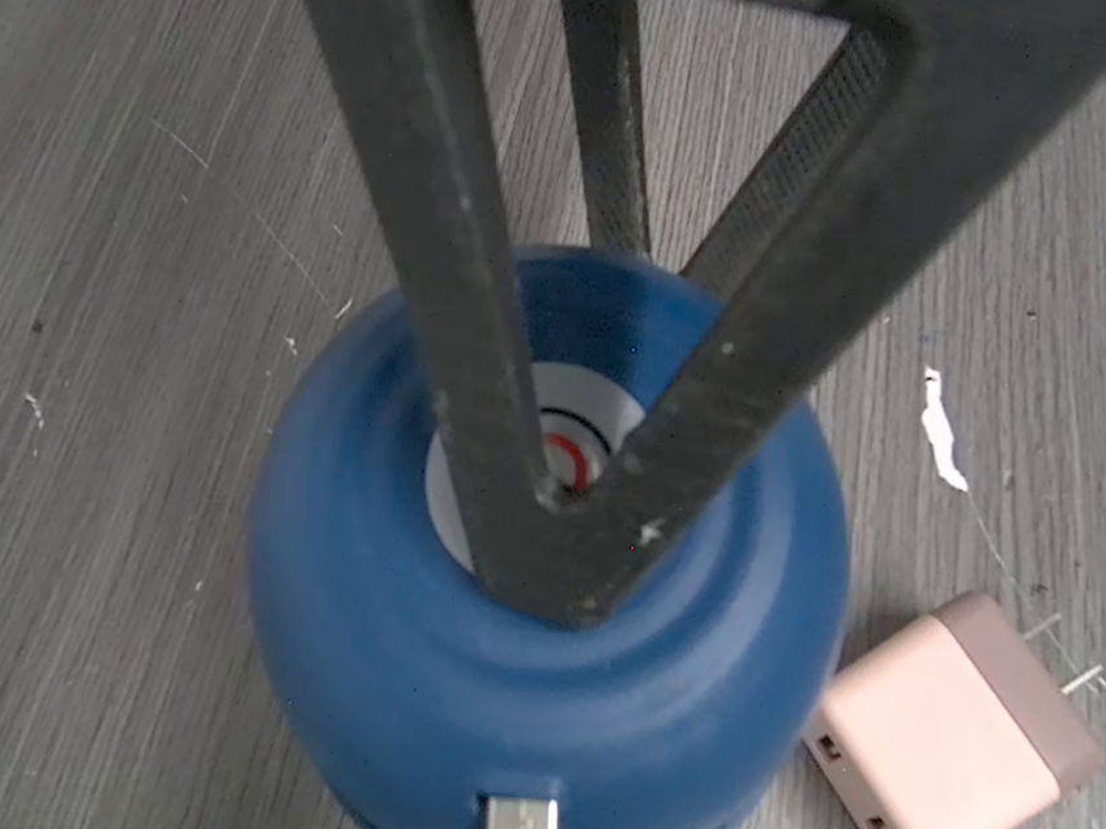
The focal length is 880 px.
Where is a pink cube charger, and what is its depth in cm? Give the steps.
Position in the image: (951, 744)
Edge pixels: (842, 802), (1049, 670)
Span in pixels = sqrt((1049 - 842)^2 + (802 - 670)^2) = 246 px
Real span: about 5.0 cm
Depth = focal length * real span / span in pixels = 880 * 5.0 / 246 = 17.9 cm
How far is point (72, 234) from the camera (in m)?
0.266
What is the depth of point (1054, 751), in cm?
17.9
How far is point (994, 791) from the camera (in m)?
0.176
